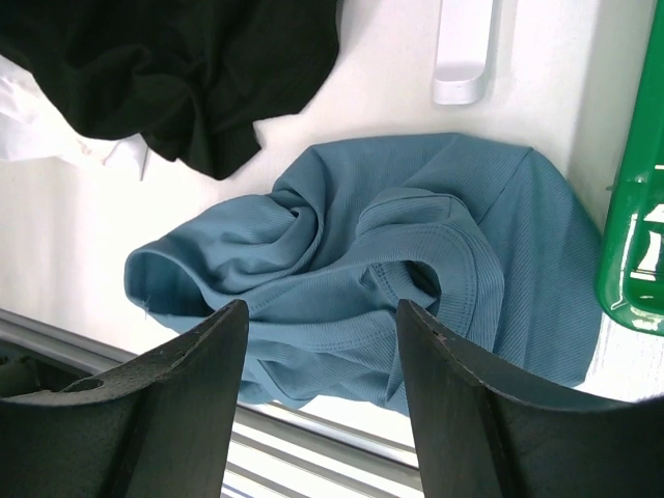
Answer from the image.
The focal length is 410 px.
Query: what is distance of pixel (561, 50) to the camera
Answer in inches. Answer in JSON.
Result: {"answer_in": 9.0}
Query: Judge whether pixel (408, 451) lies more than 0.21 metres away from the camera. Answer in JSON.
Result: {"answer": true}
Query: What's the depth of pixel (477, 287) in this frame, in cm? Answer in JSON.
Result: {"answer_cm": 20.9}
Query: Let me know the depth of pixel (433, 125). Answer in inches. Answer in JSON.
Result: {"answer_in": 10.4}
